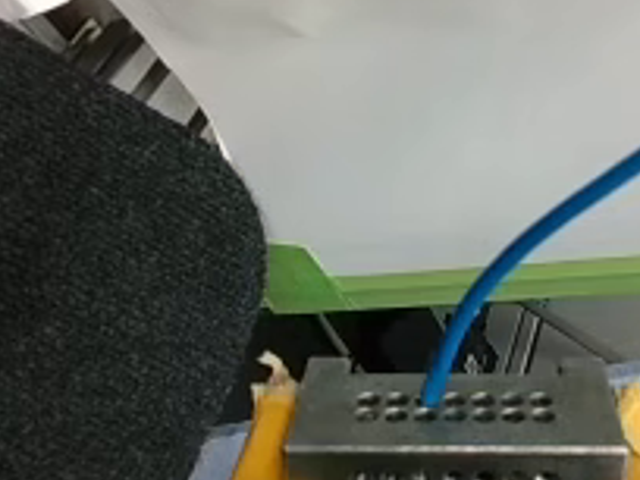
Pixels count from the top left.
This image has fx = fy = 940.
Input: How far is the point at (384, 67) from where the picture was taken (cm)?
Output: About 33.9 centimetres
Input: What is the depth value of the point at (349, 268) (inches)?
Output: About 17.4 inches
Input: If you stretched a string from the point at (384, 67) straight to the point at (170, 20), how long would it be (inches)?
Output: About 3.7 inches
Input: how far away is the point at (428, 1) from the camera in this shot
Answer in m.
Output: About 0.304 metres
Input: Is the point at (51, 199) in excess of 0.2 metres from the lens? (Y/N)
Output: Y
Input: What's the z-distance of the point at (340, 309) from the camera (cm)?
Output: About 47.5 centimetres
